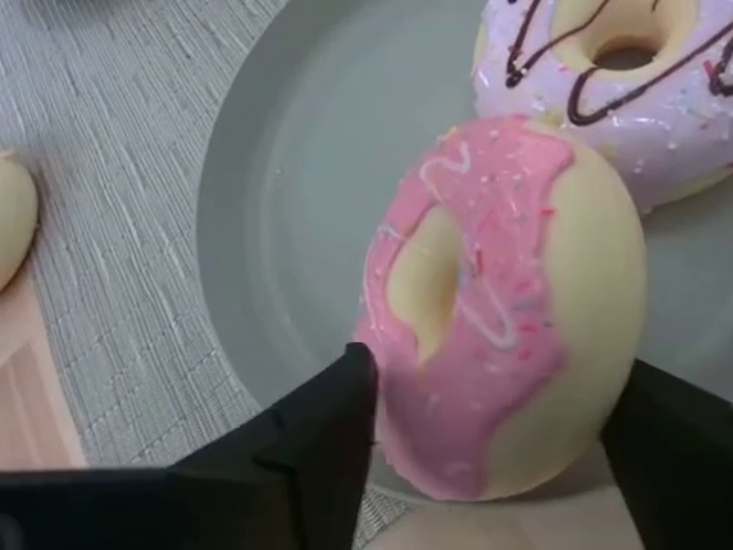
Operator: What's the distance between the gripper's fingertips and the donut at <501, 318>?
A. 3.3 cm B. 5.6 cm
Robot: A
